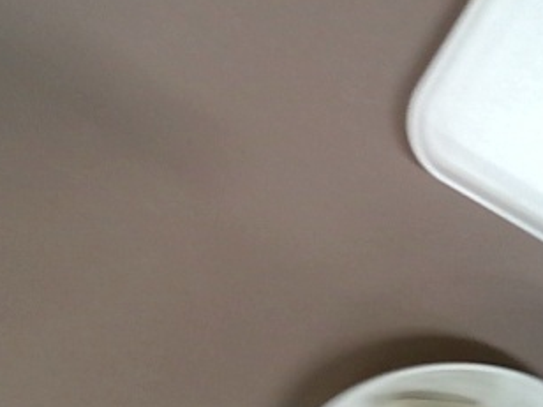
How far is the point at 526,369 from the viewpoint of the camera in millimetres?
371

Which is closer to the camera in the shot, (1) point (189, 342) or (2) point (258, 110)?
(2) point (258, 110)

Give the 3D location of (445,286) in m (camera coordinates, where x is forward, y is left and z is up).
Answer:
(0.362, -0.093, -0.045)

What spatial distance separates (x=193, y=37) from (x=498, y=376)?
0.237 meters

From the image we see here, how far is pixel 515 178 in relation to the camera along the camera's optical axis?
342 millimetres

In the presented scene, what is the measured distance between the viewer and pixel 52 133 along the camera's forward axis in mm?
357

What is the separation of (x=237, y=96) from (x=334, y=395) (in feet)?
0.574

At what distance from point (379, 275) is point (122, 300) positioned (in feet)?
0.462

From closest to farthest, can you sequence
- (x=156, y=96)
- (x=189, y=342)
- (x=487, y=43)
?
(x=487, y=43)
(x=156, y=96)
(x=189, y=342)

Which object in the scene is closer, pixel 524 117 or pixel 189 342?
pixel 524 117

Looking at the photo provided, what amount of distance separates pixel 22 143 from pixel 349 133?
16.9 cm

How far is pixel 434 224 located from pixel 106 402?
0.211m

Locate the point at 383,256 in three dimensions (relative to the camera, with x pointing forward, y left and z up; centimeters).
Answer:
(36.1, -6.0, -2.8)

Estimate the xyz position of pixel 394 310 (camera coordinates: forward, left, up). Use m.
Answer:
(0.368, -0.067, -0.059)

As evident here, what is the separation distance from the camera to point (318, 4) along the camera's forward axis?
13.06 inches

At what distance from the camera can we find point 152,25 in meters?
0.340

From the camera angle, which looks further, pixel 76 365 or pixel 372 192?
pixel 76 365

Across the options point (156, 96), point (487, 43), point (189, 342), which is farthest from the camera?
point (189, 342)

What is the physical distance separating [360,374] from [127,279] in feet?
0.456

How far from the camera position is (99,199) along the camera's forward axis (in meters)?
0.364

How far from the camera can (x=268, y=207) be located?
1.175 feet

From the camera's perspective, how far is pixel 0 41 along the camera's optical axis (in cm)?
34.7

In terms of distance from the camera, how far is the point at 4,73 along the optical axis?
35.1 centimetres
